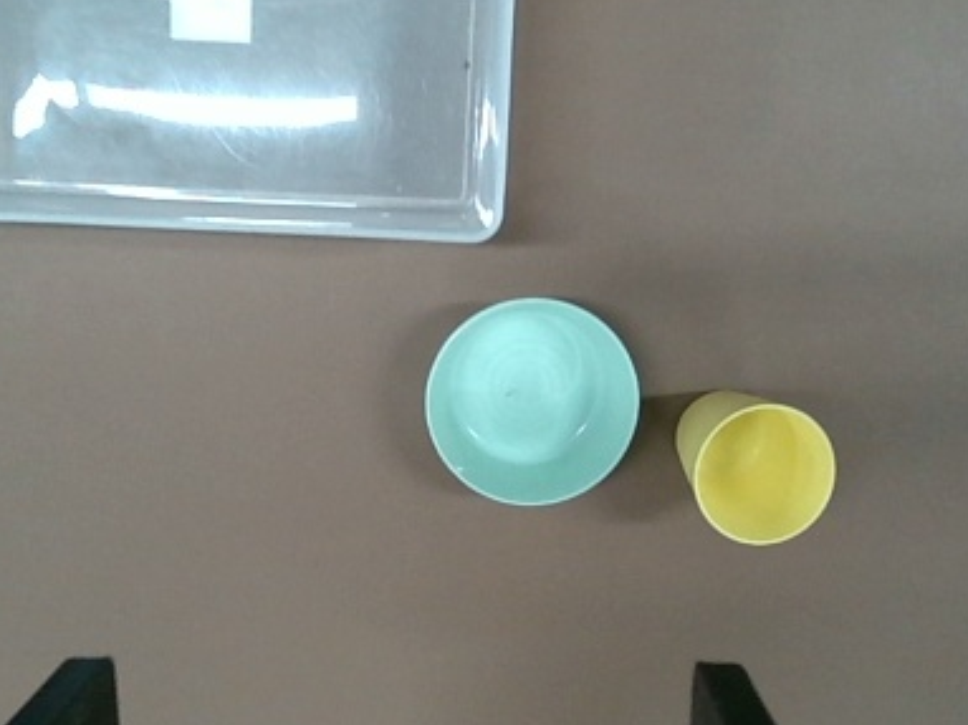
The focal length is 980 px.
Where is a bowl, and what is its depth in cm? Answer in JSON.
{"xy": [532, 400], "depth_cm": 59.3}
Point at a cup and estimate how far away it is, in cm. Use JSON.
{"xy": [759, 468], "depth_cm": 57.0}
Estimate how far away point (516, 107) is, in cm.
56.2
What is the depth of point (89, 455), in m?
0.59
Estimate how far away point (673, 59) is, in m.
0.56
